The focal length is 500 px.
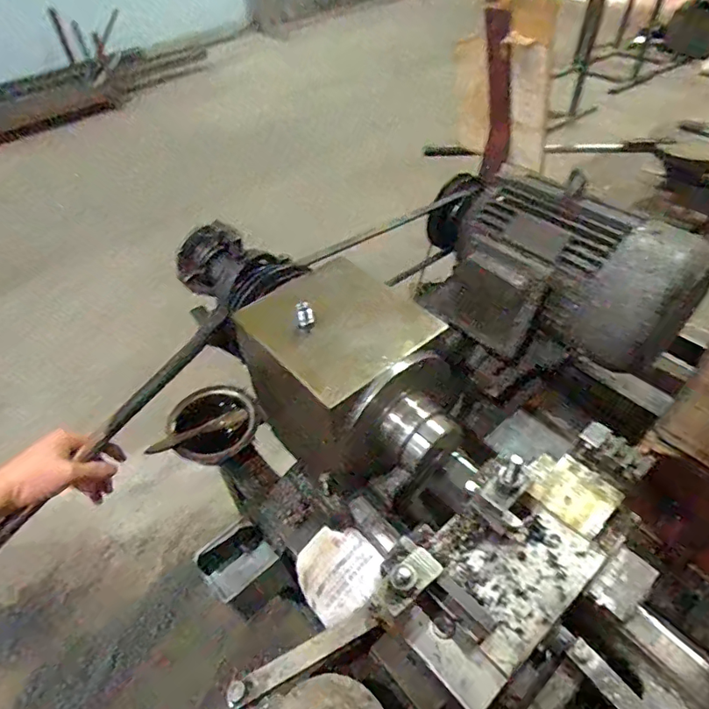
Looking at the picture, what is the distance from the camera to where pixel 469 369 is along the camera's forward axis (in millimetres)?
742

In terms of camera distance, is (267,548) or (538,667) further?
(267,548)

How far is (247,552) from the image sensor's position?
27.87 inches

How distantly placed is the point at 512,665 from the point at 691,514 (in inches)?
13.47

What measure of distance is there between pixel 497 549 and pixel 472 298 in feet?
1.21

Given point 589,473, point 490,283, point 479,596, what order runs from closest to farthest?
point 479,596, point 589,473, point 490,283

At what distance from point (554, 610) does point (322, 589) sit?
0.31 meters

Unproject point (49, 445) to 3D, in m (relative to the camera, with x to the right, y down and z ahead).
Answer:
(-0.302, 0.090, 0.487)

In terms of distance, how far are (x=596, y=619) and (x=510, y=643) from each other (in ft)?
0.43

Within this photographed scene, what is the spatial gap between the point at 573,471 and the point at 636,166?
45.69 inches

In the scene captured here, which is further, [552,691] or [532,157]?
[532,157]

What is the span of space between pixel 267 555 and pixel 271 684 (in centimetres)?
30.3

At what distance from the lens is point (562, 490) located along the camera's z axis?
52.1 cm

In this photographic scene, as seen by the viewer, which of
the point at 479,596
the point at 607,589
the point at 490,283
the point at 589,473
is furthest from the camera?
the point at 490,283

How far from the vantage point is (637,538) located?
608mm

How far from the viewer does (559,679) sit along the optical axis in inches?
16.82

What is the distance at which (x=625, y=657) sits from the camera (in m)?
0.46

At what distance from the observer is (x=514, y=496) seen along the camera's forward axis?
0.44 metres

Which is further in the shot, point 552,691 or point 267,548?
point 267,548

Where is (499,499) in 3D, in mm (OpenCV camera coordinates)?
(127, 127, 440)

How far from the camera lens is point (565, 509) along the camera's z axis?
505 millimetres

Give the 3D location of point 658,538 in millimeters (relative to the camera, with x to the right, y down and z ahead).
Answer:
(360, 218, 600)

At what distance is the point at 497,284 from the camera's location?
2.305ft
